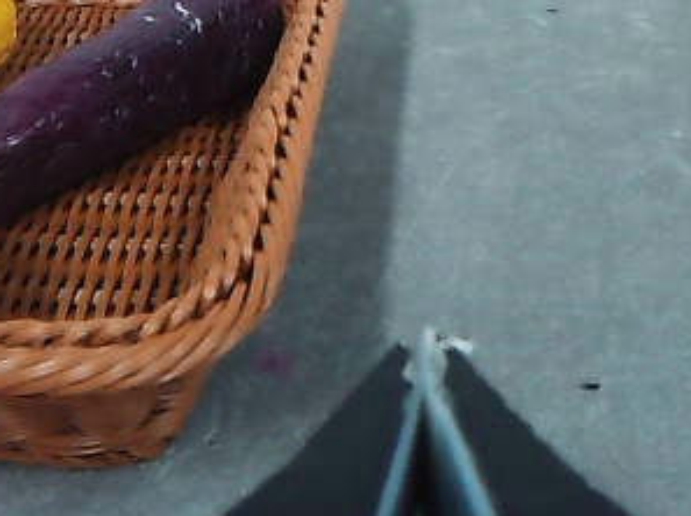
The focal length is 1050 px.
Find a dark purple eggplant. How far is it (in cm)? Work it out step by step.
Pixel: (187, 56)
Edge pixels: (80, 45), (134, 153)
Apparent span = sqrt((134 - 80)^2 + (153 - 45)^2) = 121 px
Physical span ≈ 3.8 cm
Depth = focal length * physical span / apparent span = 1050 * 3.8 / 121 = 33.0 cm
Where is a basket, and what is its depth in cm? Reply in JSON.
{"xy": [124, 284], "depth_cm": 30.3}
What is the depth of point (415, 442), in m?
0.107
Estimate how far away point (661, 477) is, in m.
0.269
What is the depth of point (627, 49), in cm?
46.5
